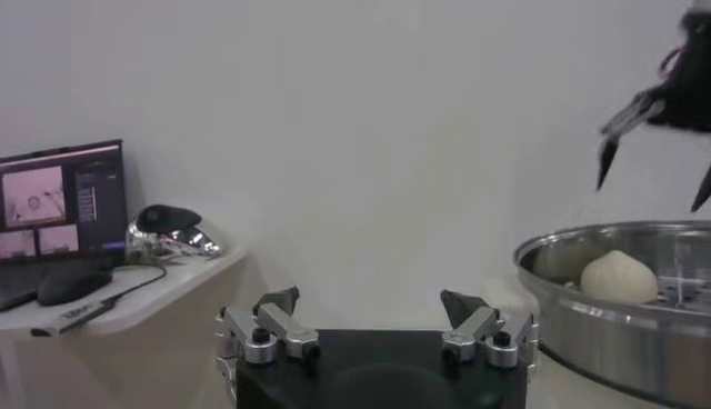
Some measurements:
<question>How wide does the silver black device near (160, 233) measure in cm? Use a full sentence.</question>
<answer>The true width of the silver black device near (160, 233) is 9.9 centimetres.</answer>
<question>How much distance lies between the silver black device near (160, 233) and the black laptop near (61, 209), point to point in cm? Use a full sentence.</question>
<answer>The silver black device near (160, 233) and the black laptop near (61, 209) sit about 29.1 centimetres from each other.</answer>
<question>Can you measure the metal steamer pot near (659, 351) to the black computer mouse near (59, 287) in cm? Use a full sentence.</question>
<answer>The metal steamer pot near (659, 351) and the black computer mouse near (59, 287) are 71.1 centimetres apart.</answer>
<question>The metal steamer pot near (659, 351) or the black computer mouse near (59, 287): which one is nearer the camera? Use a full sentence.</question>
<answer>Between the metal steamer pot near (659, 351) and the black computer mouse near (59, 287), the one more in the foreground is the metal steamer pot.</answer>
